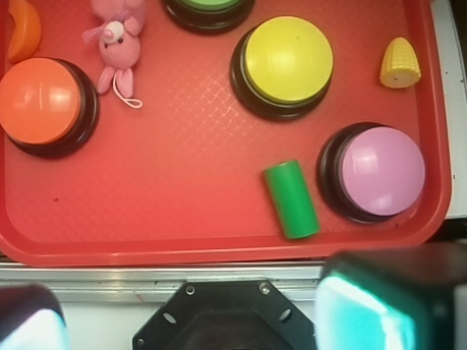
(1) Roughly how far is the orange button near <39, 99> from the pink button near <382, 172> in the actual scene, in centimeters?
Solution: Just about 28.5cm.
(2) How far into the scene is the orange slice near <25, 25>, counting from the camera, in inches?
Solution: I'd estimate 11.1in.
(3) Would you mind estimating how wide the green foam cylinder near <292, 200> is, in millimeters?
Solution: Around 30mm across.
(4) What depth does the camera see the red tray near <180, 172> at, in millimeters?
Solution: That's 295mm.
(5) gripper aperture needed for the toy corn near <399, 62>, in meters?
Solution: 0.032m wide.
